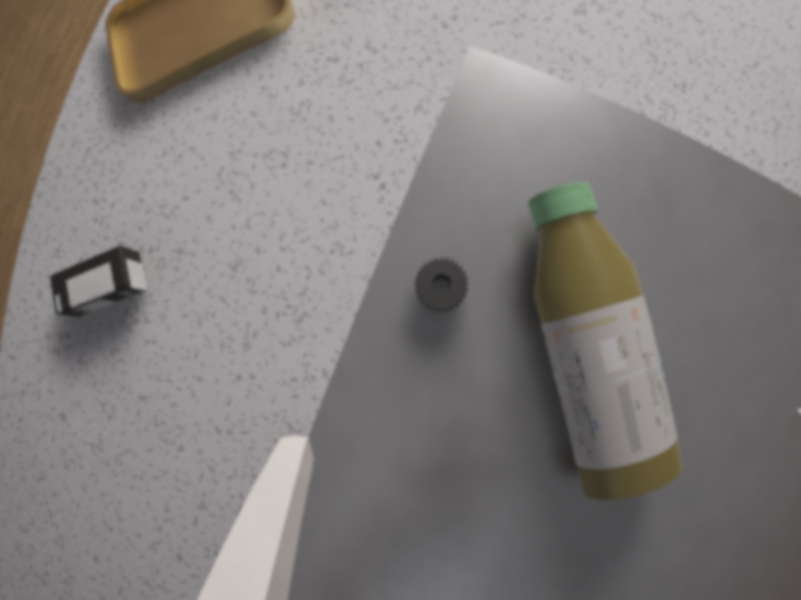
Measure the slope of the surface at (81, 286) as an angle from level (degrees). 0°
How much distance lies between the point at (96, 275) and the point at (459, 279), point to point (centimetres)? 18 cm
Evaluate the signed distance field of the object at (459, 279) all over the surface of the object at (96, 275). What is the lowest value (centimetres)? 14 cm
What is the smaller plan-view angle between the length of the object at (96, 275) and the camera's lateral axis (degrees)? 18°
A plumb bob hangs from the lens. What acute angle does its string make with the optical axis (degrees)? 6°
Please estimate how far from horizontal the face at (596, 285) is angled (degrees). 8°
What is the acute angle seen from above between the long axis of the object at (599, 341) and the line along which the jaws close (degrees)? 76°
